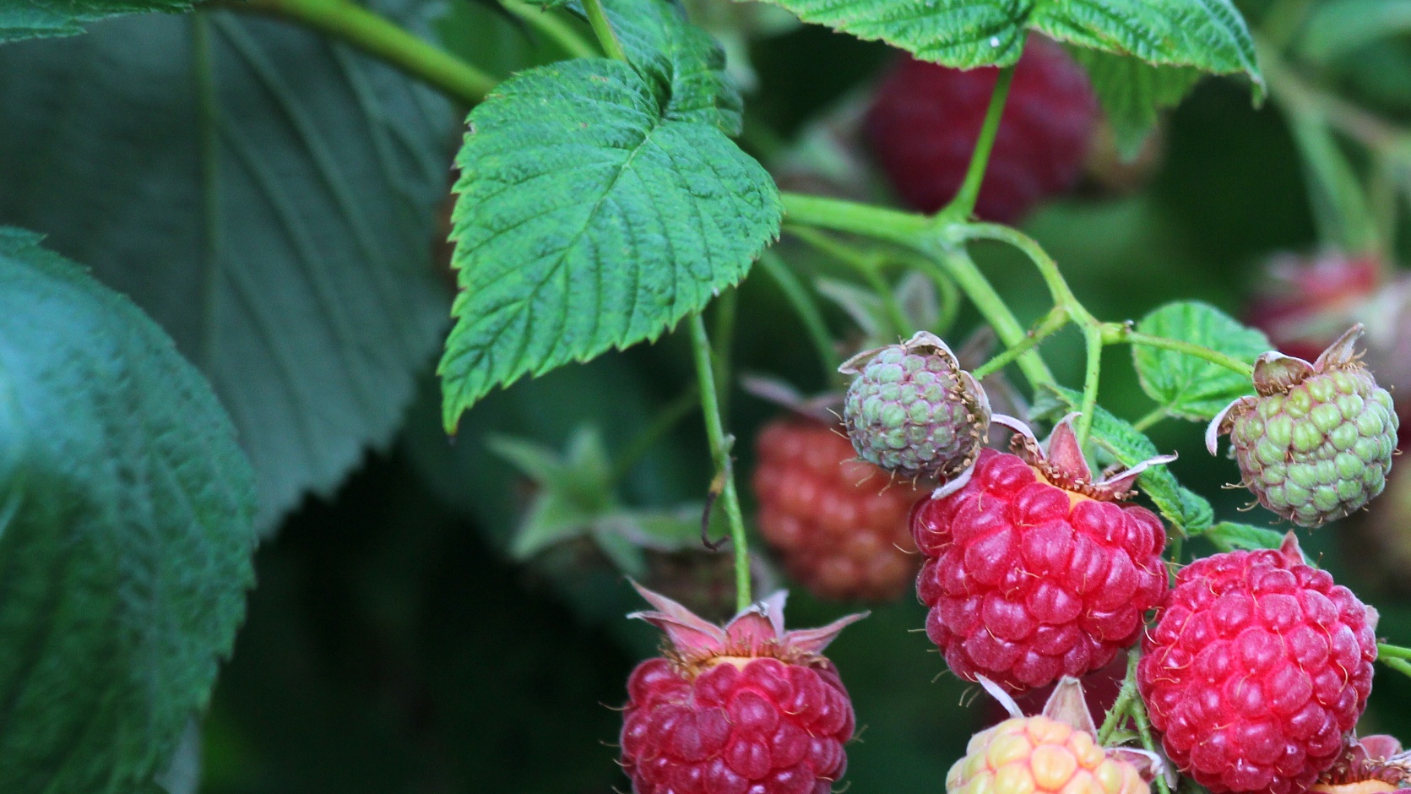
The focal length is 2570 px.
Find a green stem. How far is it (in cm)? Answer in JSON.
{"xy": [722, 458], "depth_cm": 20.9}
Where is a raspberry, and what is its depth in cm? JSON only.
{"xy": [1036, 567], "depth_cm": 19.7}
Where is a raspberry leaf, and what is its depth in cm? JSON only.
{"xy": [593, 219], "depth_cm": 19.5}
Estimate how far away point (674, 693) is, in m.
0.213
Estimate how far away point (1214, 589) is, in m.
0.202
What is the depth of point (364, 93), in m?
0.259
